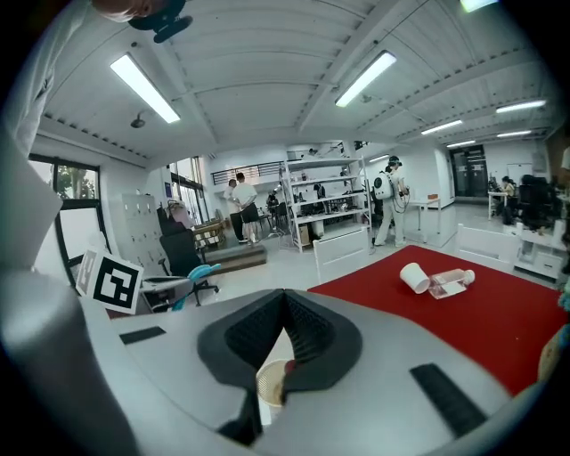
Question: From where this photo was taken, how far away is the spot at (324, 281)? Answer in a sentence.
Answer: From where the picture was taken, the spot at (324, 281) is about 706 millimeters away.

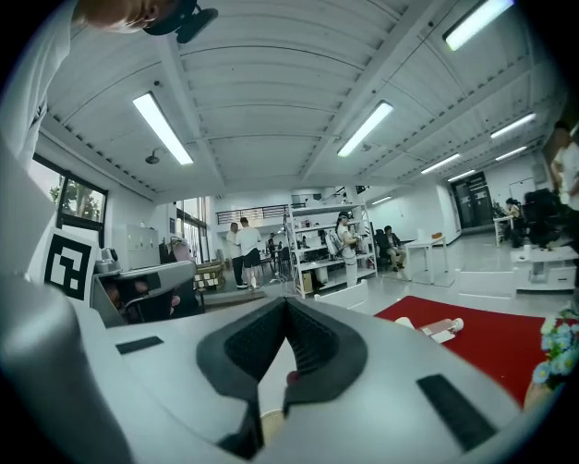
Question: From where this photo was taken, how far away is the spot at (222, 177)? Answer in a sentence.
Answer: From where the picture was taken, the spot at (222, 177) is about 2631 millimeters away.

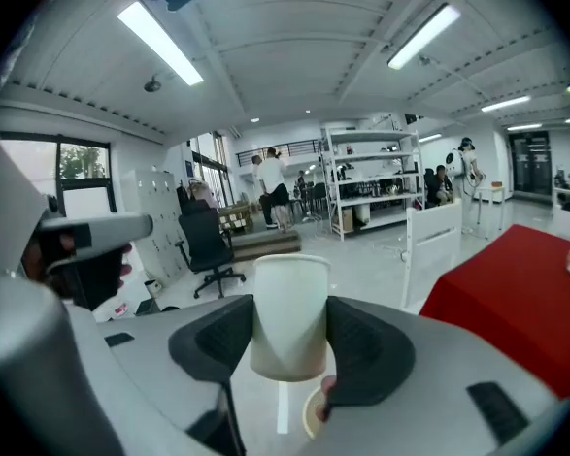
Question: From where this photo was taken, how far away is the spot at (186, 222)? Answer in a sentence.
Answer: From where the picture was taken, the spot at (186, 222) is about 1690 millimeters away.

